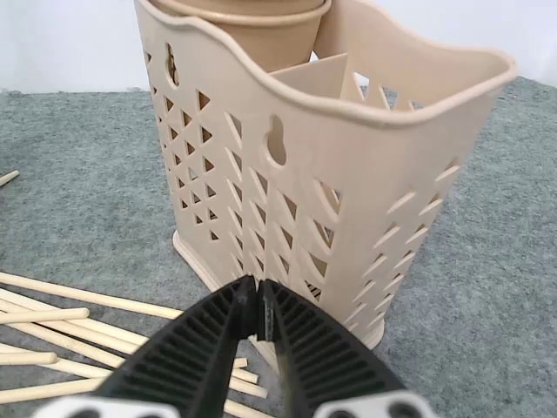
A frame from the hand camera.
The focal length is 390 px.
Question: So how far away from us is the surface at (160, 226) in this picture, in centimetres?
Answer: 27.3 cm

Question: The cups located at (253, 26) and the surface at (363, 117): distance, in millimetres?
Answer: 72 mm

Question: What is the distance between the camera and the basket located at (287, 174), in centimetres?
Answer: 12.8 cm

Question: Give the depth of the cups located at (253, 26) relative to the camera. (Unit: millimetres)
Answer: 143 mm

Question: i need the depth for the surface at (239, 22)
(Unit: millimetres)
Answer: 140 mm

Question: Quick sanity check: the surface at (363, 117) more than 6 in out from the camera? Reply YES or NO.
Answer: NO

